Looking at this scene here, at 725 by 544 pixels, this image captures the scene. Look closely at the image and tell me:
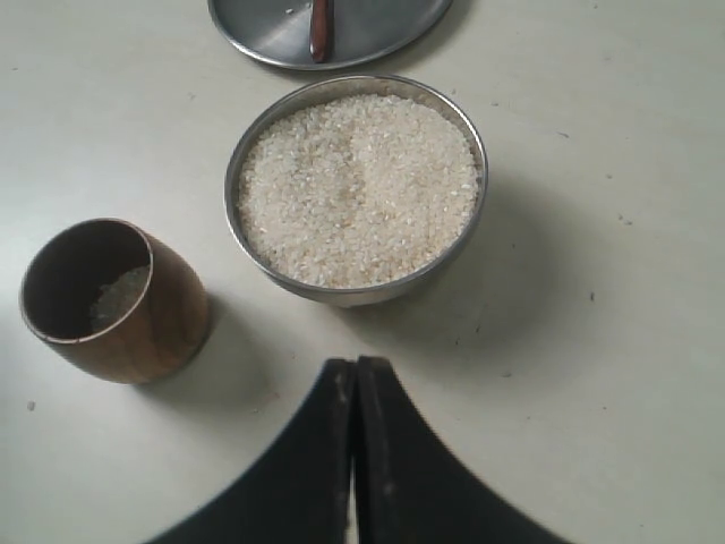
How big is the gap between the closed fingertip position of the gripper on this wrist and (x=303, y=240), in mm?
166

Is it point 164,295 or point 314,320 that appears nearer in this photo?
point 164,295

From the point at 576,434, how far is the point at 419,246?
0.398ft

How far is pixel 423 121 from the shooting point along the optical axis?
311 millimetres

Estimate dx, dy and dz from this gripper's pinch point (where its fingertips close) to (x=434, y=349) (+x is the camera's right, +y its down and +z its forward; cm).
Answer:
(4.1, 2.4, 18.7)

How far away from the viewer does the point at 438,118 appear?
310 mm

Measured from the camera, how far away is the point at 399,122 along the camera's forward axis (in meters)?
0.316

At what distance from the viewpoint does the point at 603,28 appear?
0.399 m

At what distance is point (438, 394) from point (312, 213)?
117 millimetres

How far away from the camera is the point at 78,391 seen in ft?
1.056

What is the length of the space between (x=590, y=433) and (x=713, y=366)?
0.072m

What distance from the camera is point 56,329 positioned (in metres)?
0.274

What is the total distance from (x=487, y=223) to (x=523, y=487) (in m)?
0.147

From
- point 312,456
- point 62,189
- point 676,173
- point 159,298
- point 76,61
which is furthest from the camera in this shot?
point 76,61

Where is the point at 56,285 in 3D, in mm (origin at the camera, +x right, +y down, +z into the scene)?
(-153, 18, 282)

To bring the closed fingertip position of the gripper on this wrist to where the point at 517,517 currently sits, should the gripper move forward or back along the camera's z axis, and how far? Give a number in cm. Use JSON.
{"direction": "back", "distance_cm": 5.6}

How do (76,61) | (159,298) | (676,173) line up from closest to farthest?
(159,298)
(676,173)
(76,61)

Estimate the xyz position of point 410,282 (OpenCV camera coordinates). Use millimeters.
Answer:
(23, 16, 260)

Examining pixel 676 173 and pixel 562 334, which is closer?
pixel 562 334

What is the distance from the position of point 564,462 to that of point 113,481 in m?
0.231

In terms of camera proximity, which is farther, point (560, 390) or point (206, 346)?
point (206, 346)

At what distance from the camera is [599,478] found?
0.880ft

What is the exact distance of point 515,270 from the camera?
32.3 cm

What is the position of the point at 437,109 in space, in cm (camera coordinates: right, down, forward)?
(4.3, -7.8, 31.1)

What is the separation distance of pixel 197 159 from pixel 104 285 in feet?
0.386

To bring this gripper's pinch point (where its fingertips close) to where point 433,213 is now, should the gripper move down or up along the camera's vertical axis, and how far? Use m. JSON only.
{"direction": "up", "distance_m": 0.050}

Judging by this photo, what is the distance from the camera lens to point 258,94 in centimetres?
41.2
